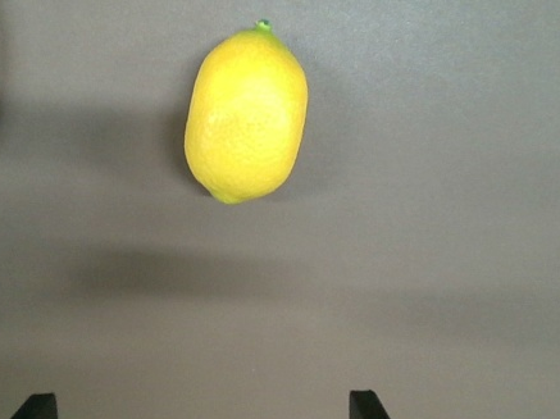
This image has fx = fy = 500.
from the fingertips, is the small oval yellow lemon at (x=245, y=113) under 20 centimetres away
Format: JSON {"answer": true}
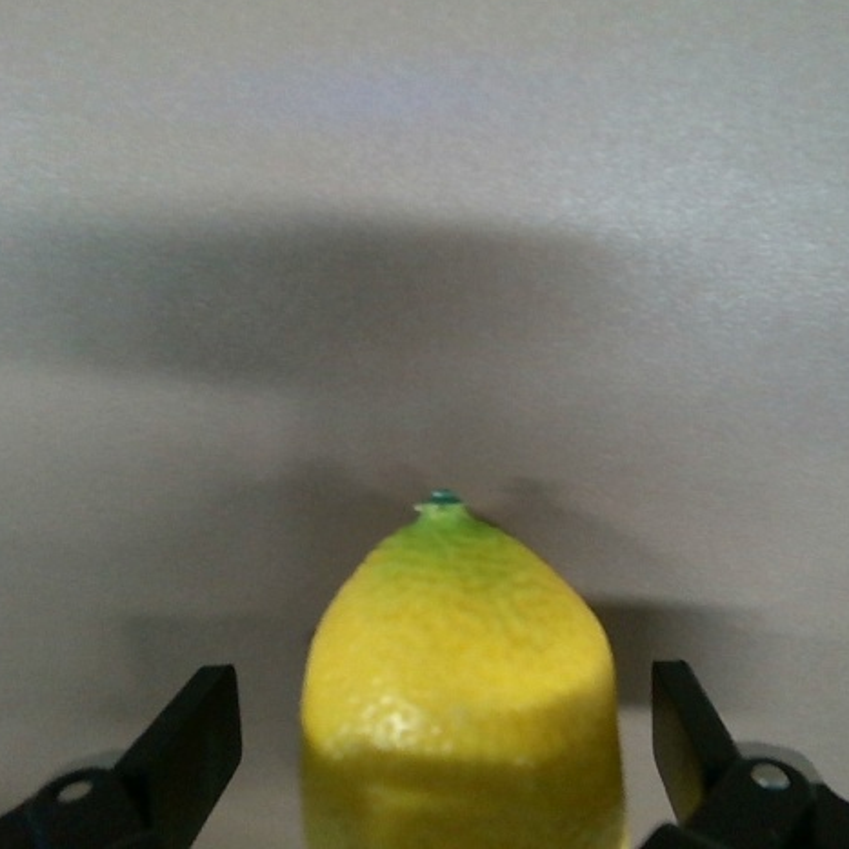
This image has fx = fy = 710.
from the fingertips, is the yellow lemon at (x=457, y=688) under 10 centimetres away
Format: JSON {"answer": true}
